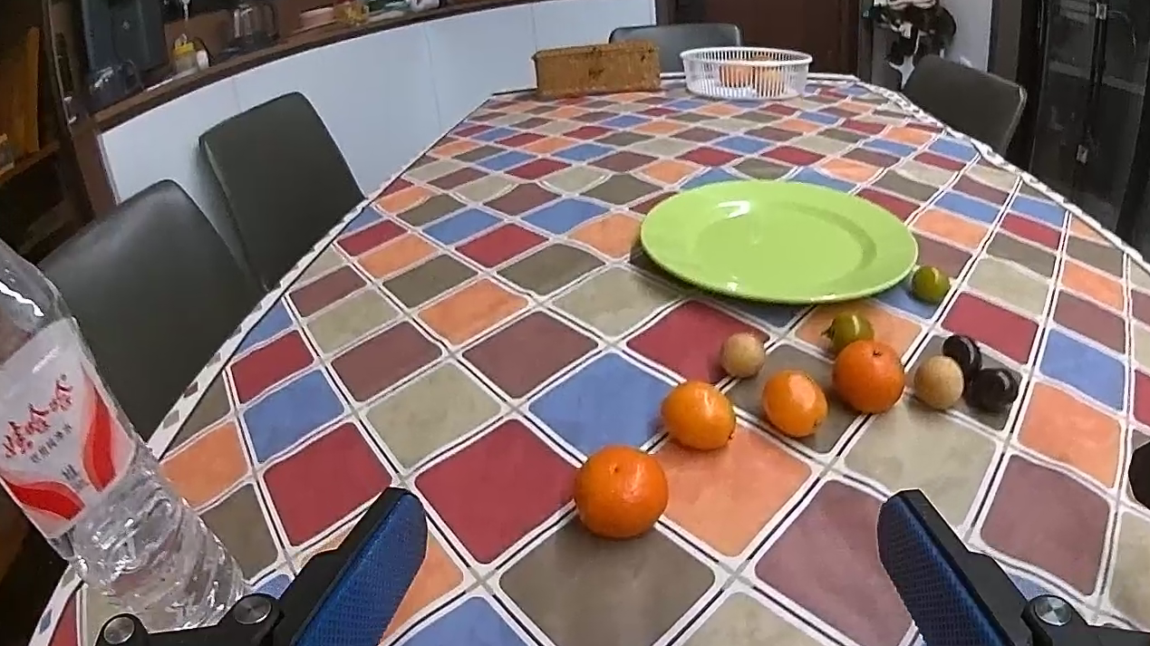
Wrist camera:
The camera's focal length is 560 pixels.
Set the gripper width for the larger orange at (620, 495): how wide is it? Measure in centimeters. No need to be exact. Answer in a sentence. To fit around the larger orange at (620, 495), the fingers should spread 4 centimeters.
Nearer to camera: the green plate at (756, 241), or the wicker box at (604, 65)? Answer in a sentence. Out of the green plate at (756, 241) and the wicker box at (604, 65), closest to the camera is the green plate.
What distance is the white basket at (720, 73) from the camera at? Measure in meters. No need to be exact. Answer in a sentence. The white basket at (720, 73) sits 0.92 meters from the camera.
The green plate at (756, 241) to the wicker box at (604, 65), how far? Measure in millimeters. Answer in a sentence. The distance from the green plate at (756, 241) to the wicker box at (604, 65) is 762 millimeters.
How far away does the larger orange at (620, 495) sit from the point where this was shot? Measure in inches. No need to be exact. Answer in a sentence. Seen from the camera, the larger orange at (620, 495) lies at a depth of 8 inches.
